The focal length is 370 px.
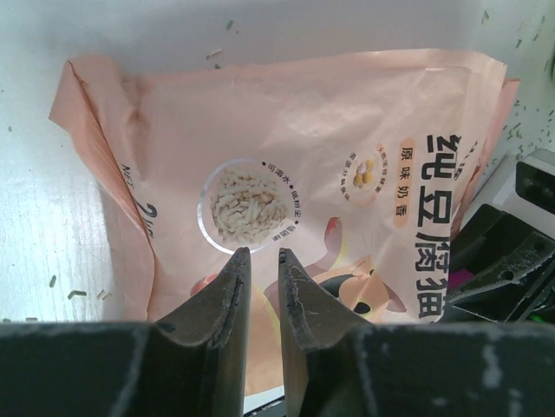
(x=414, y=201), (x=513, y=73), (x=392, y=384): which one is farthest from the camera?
(x=513, y=73)

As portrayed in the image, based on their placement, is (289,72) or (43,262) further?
(43,262)

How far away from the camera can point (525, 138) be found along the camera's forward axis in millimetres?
453

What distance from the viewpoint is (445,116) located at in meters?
0.21

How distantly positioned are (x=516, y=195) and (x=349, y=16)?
0.22 meters

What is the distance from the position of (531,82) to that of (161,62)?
0.39 metres

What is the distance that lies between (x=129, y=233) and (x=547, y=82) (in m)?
0.46

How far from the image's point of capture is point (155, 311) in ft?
0.65

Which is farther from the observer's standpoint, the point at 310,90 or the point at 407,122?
the point at 407,122

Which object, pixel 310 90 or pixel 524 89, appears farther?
pixel 524 89

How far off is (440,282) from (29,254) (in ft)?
0.81

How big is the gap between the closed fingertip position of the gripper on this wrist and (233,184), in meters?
0.05

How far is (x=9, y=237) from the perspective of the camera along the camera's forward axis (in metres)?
0.18

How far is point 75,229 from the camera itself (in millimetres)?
202

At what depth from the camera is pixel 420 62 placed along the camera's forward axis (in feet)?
0.66

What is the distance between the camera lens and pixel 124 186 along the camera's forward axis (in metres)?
0.17

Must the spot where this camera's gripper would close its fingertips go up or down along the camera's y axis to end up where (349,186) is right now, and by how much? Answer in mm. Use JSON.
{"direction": "up", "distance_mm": 30}

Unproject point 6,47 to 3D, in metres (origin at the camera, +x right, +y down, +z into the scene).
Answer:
(-0.110, -0.066, 0.148)

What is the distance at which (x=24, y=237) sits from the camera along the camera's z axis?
18.9 cm

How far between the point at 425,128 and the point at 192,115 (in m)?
0.13

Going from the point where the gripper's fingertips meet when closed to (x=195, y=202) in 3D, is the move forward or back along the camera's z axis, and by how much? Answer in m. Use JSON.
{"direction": "forward", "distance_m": 0.030}

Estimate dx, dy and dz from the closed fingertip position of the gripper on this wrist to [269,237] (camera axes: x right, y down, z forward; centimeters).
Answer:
(0.1, -0.3, 4.6)

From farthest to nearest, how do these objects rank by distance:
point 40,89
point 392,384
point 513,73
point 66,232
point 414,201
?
1. point 513,73
2. point 414,201
3. point 66,232
4. point 40,89
5. point 392,384

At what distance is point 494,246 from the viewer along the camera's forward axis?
0.32 meters

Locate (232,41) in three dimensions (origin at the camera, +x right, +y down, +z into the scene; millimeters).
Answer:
(-24, -89, 198)

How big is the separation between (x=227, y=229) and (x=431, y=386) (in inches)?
6.32

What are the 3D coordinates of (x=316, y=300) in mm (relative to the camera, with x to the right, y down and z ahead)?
(9, 22, 91)
